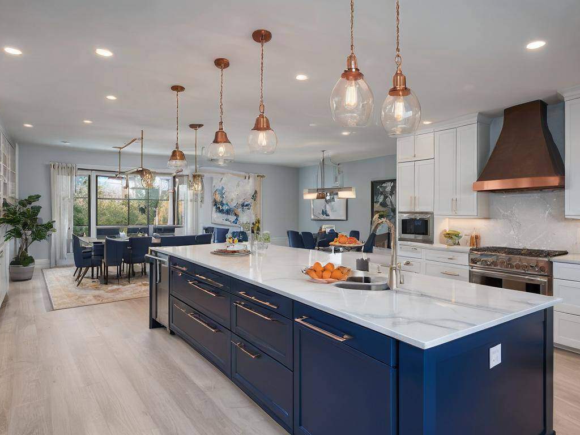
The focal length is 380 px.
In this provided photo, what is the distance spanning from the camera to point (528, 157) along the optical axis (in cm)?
405

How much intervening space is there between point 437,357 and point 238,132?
533 cm

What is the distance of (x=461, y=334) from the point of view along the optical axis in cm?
146

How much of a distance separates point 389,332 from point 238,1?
6.74 ft

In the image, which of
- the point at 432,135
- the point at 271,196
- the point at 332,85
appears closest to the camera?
the point at 332,85

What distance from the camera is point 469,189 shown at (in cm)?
473

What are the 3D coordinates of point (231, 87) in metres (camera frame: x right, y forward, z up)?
(-0.61, 3.92, 1.35)

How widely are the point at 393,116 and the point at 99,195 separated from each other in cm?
841

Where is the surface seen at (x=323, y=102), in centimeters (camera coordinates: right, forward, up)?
(40, 444, 135)

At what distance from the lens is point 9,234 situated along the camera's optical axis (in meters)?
6.34

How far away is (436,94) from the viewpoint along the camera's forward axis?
3975mm

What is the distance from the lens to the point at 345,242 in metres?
3.93

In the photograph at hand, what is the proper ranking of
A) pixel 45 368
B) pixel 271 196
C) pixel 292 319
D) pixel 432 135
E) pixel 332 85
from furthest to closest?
pixel 271 196 → pixel 432 135 → pixel 332 85 → pixel 45 368 → pixel 292 319

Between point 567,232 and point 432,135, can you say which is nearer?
point 567,232

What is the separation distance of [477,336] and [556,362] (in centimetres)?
245

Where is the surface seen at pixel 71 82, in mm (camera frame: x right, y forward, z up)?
(-2199, 3814, 1352)

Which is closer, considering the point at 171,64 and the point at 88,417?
the point at 88,417

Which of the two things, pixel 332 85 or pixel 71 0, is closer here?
pixel 71 0

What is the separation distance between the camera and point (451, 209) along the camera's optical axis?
4.93 meters

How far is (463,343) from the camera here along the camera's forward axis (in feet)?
5.01

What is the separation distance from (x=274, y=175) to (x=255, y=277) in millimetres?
8574

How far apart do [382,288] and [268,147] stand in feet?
4.09

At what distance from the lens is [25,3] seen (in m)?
2.35
